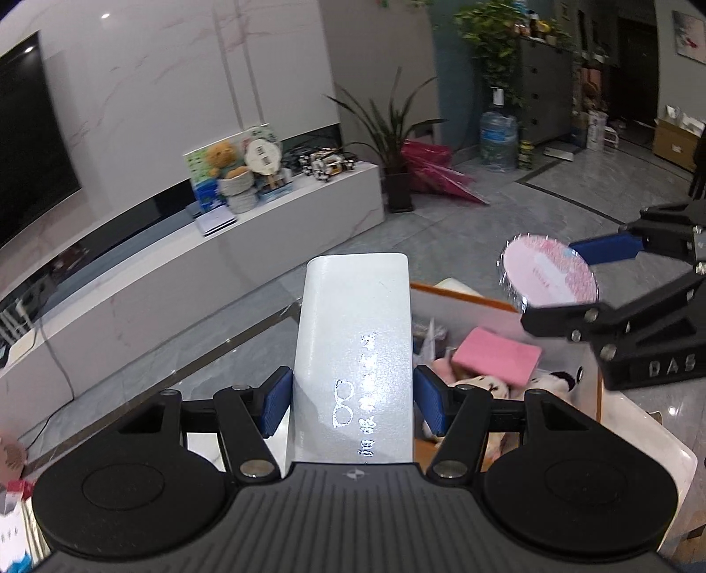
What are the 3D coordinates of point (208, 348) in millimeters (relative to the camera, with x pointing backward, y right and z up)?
(-1129, -545, -193)

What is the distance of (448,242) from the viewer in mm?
1413

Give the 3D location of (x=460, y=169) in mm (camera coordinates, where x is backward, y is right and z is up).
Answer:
(-2052, 717, 869)

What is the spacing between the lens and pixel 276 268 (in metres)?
1.37

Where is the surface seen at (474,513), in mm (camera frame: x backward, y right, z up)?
(-47, 22, -40)

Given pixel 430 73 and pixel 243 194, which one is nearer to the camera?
pixel 243 194

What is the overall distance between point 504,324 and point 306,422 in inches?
13.70

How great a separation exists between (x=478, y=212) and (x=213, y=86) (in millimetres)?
1389

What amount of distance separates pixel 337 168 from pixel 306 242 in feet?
1.20

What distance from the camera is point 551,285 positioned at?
154 mm

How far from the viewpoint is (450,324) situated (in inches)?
17.54

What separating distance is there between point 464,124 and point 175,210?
1.92 meters

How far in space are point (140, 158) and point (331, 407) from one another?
1356 mm

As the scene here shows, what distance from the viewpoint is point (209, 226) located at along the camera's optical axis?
118.0cm

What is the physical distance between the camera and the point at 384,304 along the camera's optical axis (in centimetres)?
14.5

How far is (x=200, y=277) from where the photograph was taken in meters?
1.17

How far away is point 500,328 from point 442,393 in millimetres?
339

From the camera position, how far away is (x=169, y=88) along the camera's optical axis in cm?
94.0

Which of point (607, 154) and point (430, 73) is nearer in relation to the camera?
point (430, 73)

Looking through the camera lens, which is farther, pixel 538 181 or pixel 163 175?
pixel 538 181

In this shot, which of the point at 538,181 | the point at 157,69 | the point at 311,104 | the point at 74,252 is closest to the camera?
the point at 157,69

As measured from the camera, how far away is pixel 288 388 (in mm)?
130

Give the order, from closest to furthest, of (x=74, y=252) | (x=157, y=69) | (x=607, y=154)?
(x=157, y=69)
(x=74, y=252)
(x=607, y=154)
